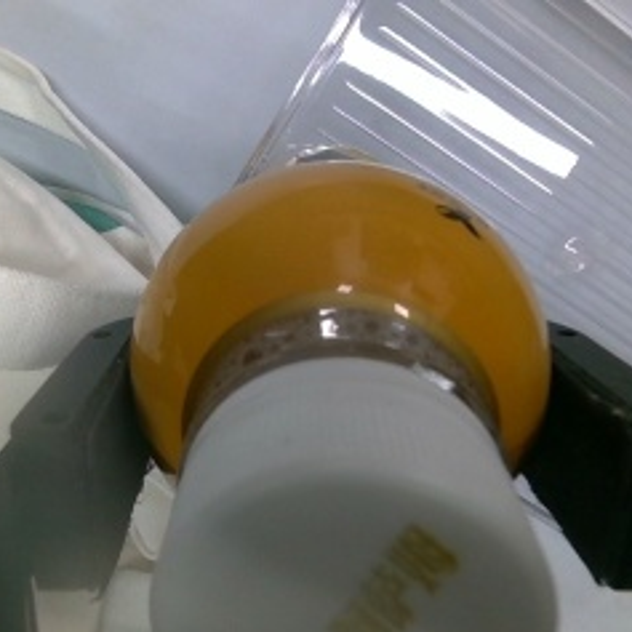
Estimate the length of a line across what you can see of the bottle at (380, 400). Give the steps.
Real size ≈ 6.0 cm
Endpoints: (140, 406), (546, 397)
Size in pixels = sqrt((546 - 140)^2 + (406 - 397)^2) = 406 px
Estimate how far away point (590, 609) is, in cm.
29.3
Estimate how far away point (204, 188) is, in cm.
23.6
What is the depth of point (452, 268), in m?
0.08
